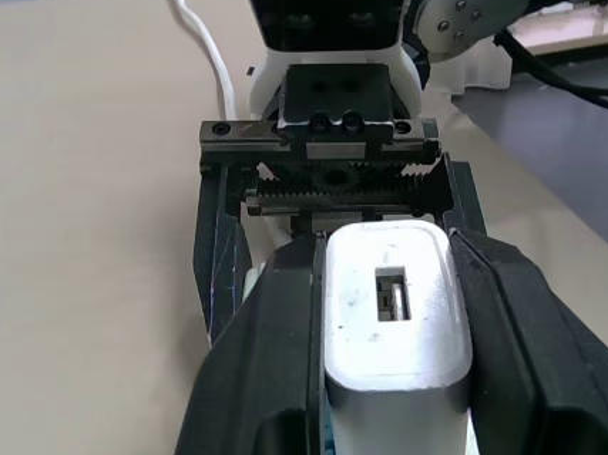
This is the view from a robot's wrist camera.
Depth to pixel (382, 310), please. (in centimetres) 9.0 centimetres
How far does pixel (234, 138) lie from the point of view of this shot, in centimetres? 16.7 centimetres
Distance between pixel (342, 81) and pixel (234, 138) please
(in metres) 0.036 metres
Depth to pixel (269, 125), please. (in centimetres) 17.1 centimetres
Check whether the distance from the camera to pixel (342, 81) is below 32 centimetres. yes
